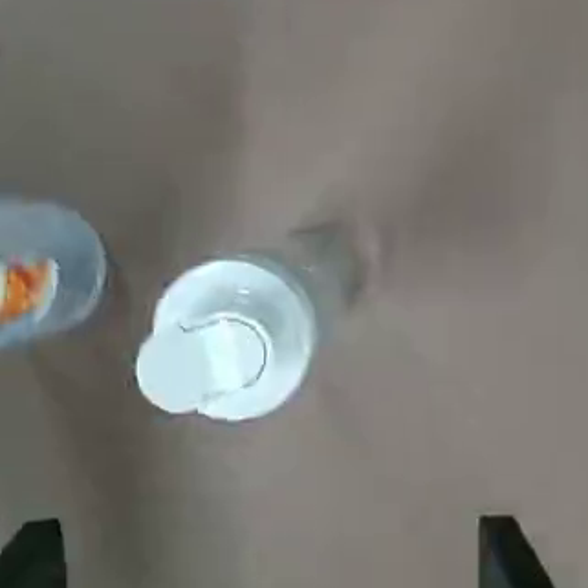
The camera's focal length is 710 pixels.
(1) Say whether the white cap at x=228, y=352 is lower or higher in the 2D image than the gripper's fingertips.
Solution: Higher
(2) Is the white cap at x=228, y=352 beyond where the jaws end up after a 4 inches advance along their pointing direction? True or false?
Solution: False
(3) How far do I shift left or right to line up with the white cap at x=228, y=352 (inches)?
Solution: Left: 0.8 inches
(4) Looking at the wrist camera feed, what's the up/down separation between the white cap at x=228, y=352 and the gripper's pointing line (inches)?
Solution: Up: 0.8 inches
